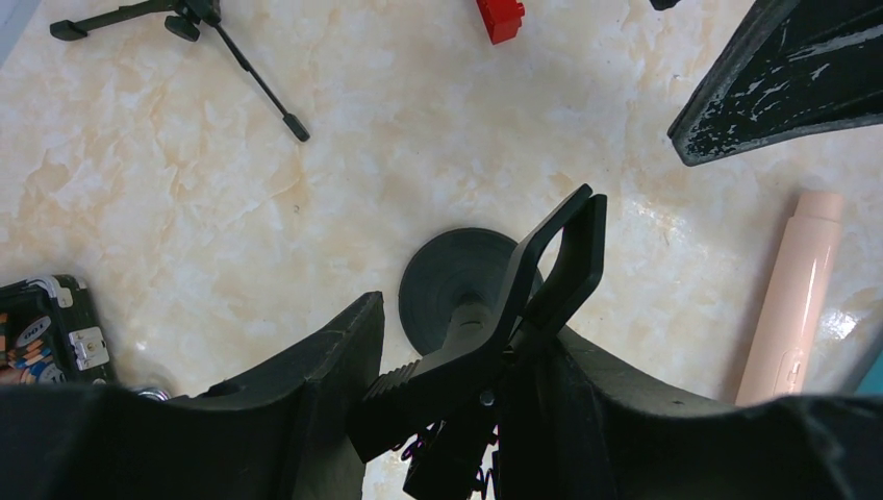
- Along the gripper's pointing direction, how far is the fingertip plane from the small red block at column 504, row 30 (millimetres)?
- around 250 millimetres
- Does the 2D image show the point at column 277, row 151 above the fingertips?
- yes
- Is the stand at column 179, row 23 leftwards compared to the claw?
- yes
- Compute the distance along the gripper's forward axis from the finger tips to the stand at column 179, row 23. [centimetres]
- around 24.6 centimetres
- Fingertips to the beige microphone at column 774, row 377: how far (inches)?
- around 11.1 inches
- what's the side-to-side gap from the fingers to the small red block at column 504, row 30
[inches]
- right: 1.6 inches
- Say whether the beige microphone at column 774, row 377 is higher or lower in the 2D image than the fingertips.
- lower
